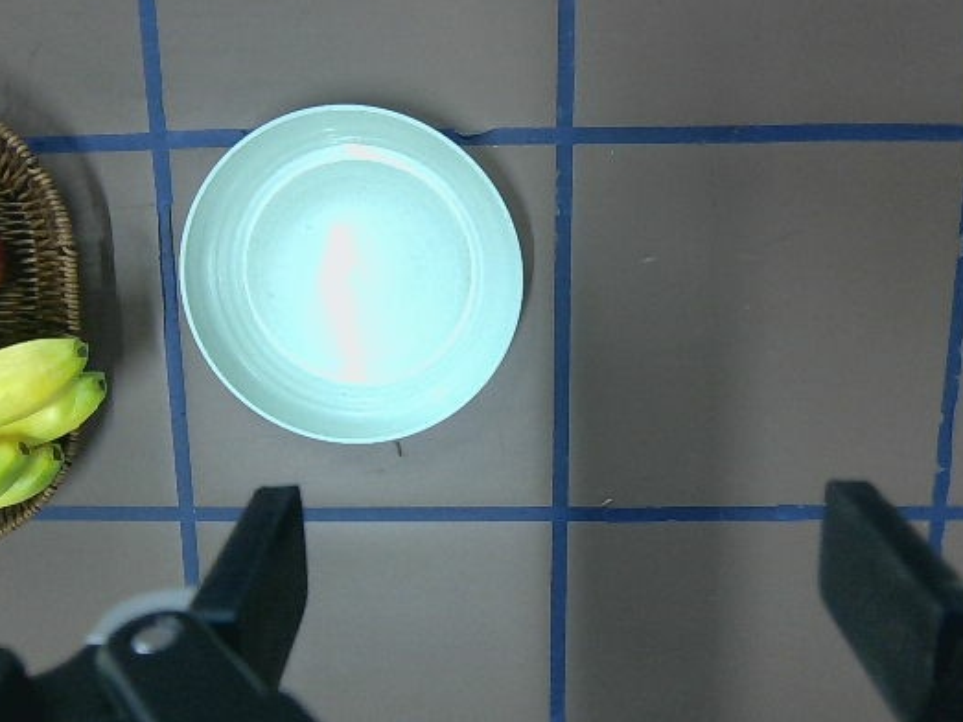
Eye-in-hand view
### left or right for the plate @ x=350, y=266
left

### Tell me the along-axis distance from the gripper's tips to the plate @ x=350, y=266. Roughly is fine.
35 cm

